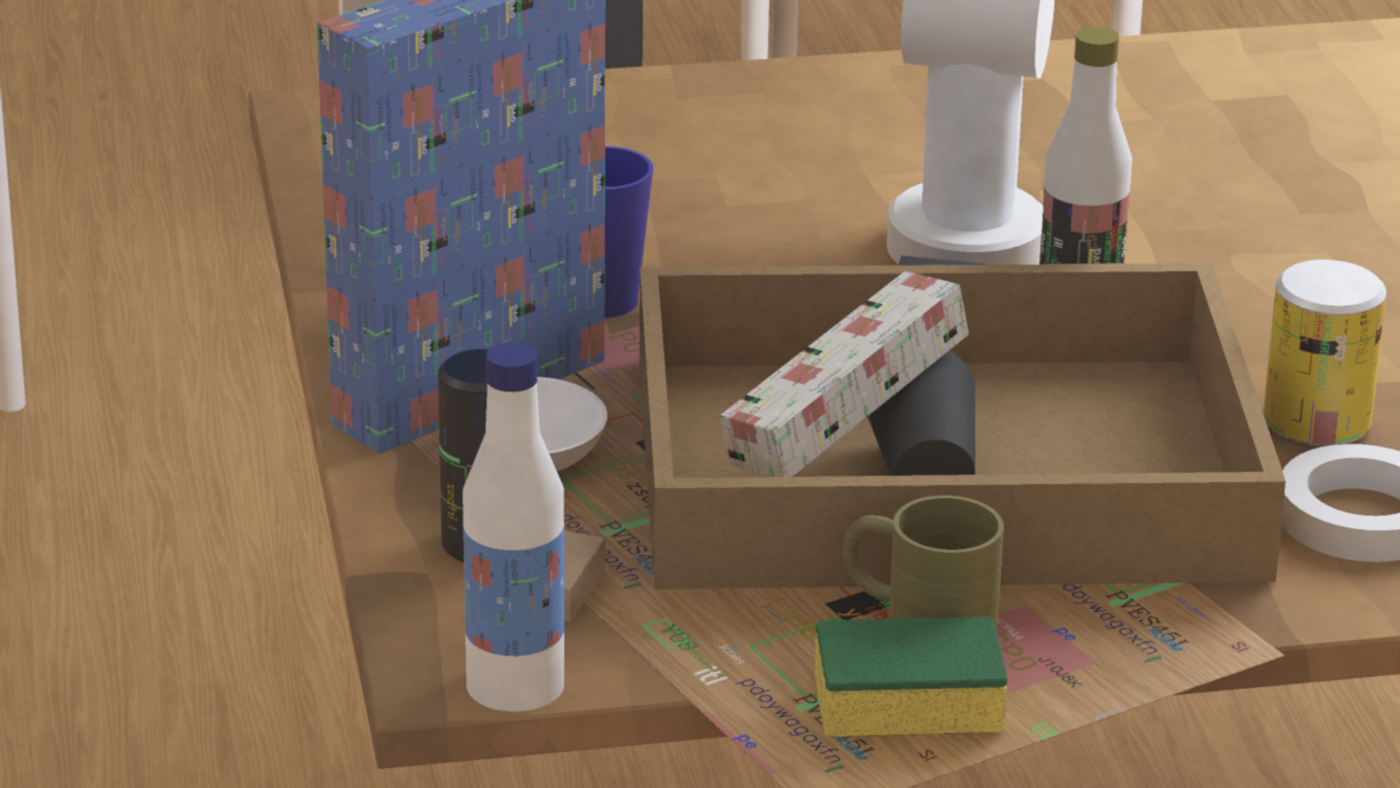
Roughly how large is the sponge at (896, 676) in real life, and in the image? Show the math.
Real size ≈ 11.5 cm
Endpoints: (815, 679), (1006, 674)
Size in pixels = √((1006 − 815)² + (679 − 674)²) = 191 px
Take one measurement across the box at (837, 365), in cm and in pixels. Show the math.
Real size ≈ 6.0 cm
Endpoints: (817, 339), (872, 410)
Size in pixels = √((872 − 817)² + (410 − 339)²) = 90 px
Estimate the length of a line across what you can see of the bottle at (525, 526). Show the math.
Real size ≈ 5.9 cm
Endpoints: (463, 526), (563, 526)
Size in pixels = 563 − 463 = 100 px
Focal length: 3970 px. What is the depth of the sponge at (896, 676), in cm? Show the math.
Distance from the camera = focal length × real size / size in pixels = 3970 × 11.5 / 191 = 239.0 cm
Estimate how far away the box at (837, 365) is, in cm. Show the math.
Distance from the camera = focal length × real size / size in pixels = 3970 × 6.0 / 90 = 264.7 cm
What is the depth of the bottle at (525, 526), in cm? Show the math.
Distance from the camera = focal length × real size / size in pixels = 3970 × 5.9 / 100 = 234.2 cm
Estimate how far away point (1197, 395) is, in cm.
275.6
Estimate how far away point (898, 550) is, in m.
2.442
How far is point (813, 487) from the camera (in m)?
2.500
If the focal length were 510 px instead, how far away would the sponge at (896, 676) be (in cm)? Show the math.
Distance from the camera = focal length × real size / size in pixels = 510 × 11.5 / 191 = 30.7 cm
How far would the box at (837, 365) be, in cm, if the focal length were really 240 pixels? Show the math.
Distance from the camera = focal length × real size / size in pixels = 240 × 6.0 / 90 = 16.0 cm
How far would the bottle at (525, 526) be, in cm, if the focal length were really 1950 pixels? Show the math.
Distance from the camera = focal length × real size / size in pixels = 1950 × 5.9 / 100 = 115.0 cm
